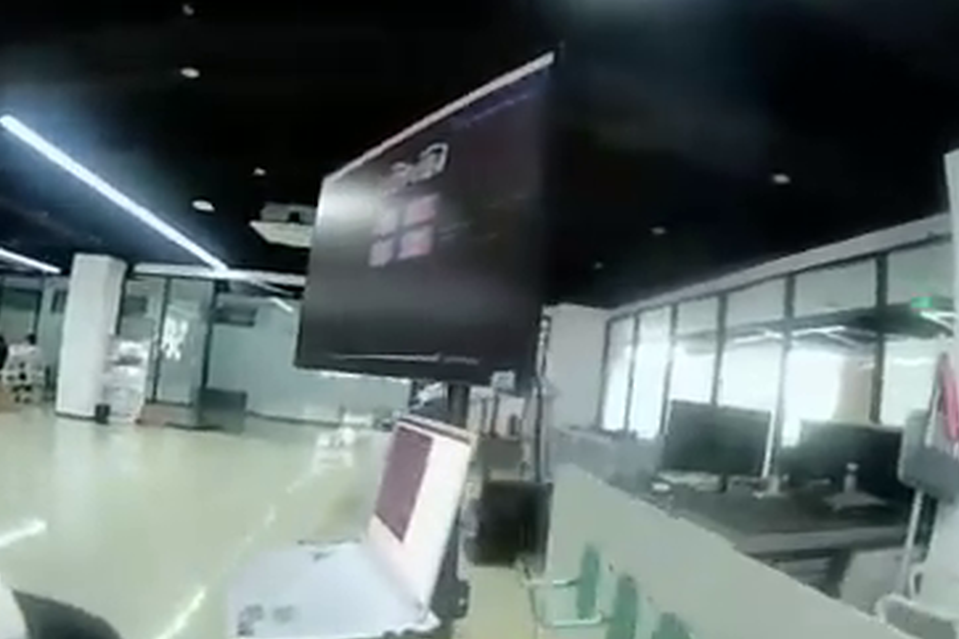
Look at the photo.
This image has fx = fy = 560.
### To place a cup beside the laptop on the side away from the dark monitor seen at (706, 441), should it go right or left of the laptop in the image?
Left

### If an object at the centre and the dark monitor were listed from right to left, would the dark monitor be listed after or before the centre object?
Before

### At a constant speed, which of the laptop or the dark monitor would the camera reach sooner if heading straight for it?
The laptop

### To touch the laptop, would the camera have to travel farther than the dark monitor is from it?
No

